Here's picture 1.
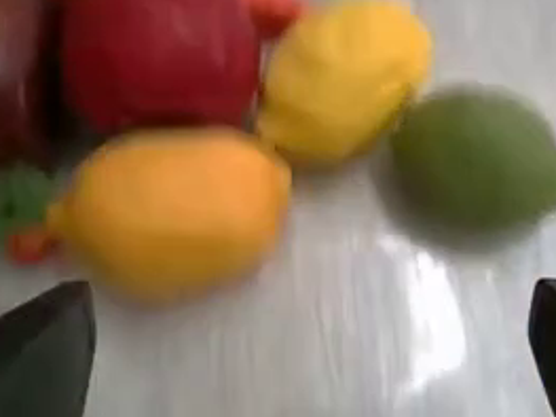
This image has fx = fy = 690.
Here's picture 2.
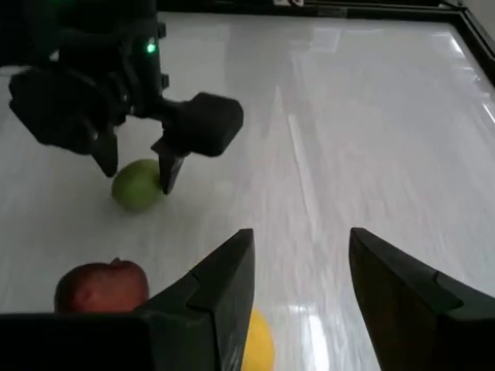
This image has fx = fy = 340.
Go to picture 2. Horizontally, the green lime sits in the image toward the left.
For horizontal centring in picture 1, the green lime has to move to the left.
